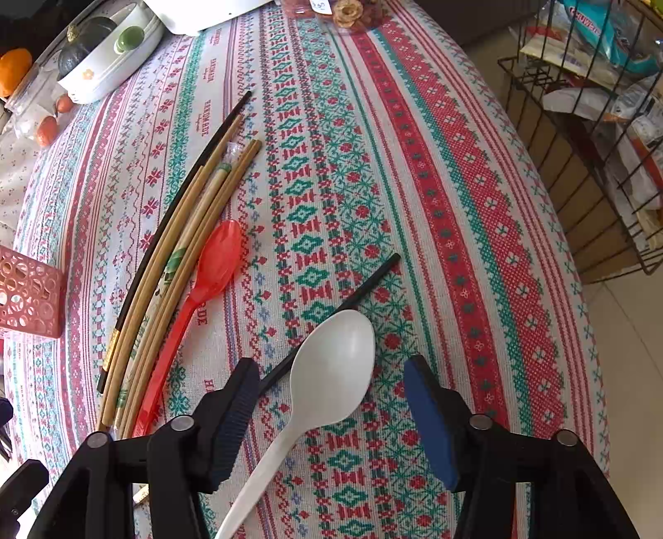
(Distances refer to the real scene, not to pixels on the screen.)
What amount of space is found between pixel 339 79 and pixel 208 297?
172mm

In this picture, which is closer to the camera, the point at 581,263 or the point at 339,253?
the point at 339,253

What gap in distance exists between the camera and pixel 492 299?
12.5 centimetres

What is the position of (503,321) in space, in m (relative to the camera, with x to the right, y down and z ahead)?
(0.077, 0.019, 0.121)

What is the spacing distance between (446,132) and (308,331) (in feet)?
0.444

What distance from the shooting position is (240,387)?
90 mm

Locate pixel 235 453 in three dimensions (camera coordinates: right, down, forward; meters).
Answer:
(-0.030, 0.053, 0.078)

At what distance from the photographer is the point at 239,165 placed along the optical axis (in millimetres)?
178

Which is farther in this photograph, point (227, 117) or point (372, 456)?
point (227, 117)

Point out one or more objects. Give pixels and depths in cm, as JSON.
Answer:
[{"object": "white spoon", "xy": [332, 373], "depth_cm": 13.0}]

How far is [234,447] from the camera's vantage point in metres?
0.078

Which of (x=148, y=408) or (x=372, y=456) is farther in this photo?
(x=148, y=408)

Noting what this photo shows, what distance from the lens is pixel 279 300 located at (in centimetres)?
15.3

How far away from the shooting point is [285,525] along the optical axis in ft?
0.387

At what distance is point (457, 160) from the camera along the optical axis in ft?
0.483

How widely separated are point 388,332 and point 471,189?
8.4 cm

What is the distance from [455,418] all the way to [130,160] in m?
0.302

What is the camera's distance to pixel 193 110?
0.696ft
